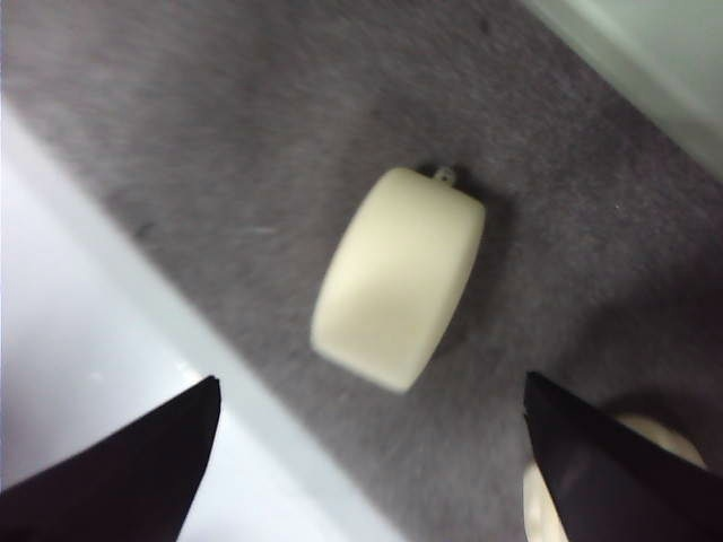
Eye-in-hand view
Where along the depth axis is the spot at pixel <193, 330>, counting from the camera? ~20.2 cm
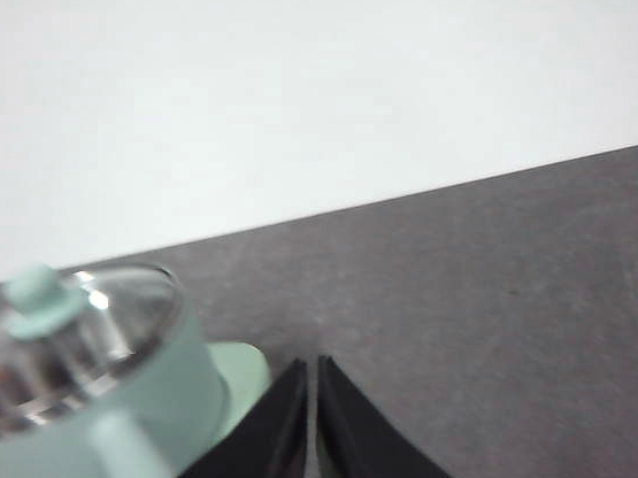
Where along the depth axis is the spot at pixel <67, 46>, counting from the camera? ~73.5 cm
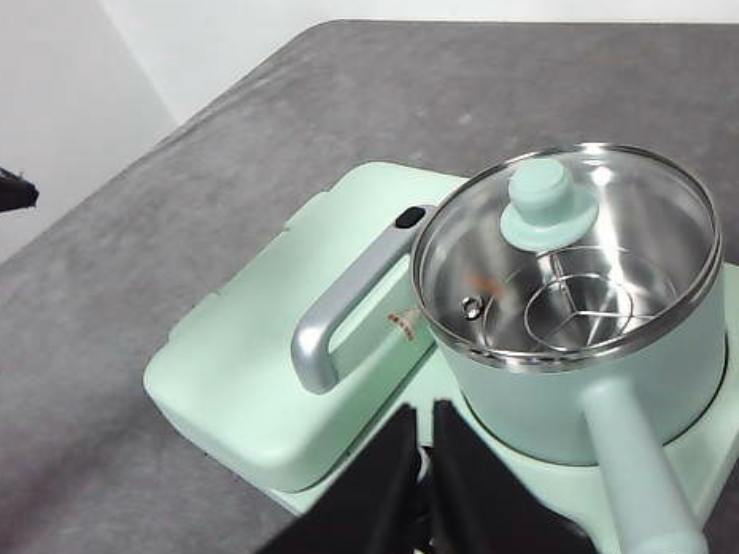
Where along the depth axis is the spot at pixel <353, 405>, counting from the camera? ~42.1 cm
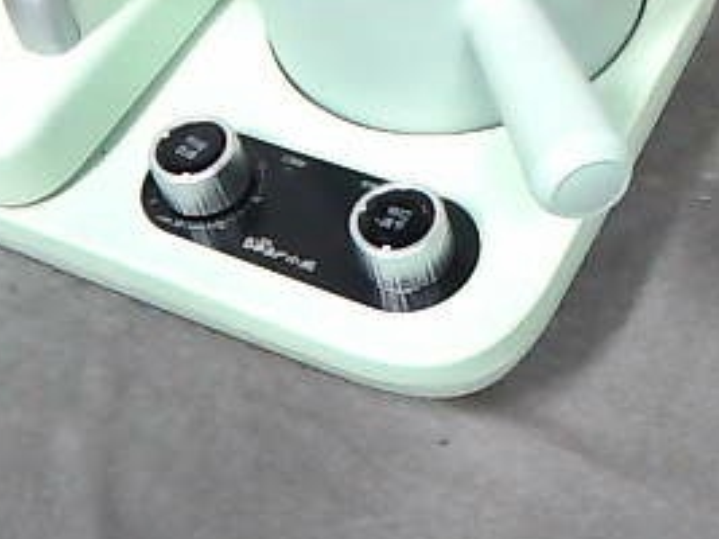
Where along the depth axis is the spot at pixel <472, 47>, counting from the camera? ~39.5 cm
